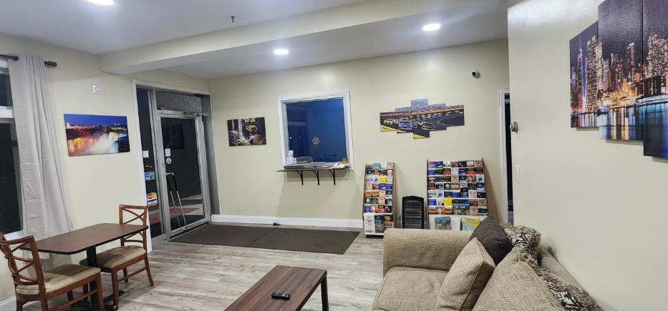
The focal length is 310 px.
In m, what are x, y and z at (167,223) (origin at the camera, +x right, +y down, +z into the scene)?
(-2.56, 1.05, 4.72)

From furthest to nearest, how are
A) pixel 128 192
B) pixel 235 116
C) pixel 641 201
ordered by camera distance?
pixel 235 116, pixel 128 192, pixel 641 201

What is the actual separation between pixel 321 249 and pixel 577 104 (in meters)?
3.23

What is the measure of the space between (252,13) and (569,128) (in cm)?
256

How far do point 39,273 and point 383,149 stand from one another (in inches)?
151

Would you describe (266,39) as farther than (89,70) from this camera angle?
No

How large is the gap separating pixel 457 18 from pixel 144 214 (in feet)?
12.6

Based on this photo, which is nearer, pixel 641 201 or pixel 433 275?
pixel 641 201

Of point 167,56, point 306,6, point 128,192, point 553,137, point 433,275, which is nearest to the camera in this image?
point 553,137

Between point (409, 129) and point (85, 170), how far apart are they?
13.5 feet

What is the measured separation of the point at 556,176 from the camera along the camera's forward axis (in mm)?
1541

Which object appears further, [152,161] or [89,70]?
[152,161]

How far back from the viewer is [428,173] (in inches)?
168

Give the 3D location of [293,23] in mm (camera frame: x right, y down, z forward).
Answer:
(-381, -1237, 2868)

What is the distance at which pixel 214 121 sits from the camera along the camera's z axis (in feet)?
17.9

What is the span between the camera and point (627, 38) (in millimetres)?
935

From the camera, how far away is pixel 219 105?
5.39 meters

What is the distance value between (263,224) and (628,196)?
4.95m

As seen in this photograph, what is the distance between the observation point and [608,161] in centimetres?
108

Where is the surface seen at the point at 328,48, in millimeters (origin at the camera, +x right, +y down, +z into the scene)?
(-70, -1356, 3878)

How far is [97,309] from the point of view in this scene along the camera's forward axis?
280 cm

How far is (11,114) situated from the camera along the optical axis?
297 centimetres

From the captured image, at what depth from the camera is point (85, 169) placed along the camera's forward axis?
356 centimetres
